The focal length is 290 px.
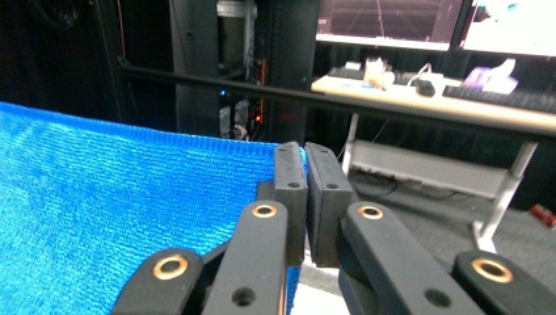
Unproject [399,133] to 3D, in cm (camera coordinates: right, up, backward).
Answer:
(76.6, 15.1, -179.0)

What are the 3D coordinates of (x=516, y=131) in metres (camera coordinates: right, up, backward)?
(0.657, 0.070, -0.778)

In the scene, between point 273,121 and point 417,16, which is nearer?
point 417,16

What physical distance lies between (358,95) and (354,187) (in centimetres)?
97.0

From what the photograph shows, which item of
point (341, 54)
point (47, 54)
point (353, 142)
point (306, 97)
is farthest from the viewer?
point (341, 54)

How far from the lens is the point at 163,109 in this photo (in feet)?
4.512

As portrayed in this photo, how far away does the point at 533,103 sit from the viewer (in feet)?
3.115

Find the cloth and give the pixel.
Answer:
(118,217)

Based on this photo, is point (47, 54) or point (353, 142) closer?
point (47, 54)

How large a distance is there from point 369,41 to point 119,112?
1212mm

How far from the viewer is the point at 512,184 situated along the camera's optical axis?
1284 millimetres

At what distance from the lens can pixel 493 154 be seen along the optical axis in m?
1.651

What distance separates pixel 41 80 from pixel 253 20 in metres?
1.211

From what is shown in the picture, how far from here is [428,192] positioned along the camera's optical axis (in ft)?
6.012

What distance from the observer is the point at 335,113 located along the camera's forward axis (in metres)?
1.888

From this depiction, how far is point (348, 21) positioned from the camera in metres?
1.298

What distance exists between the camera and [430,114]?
830mm

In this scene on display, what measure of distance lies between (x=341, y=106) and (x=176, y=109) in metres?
0.820
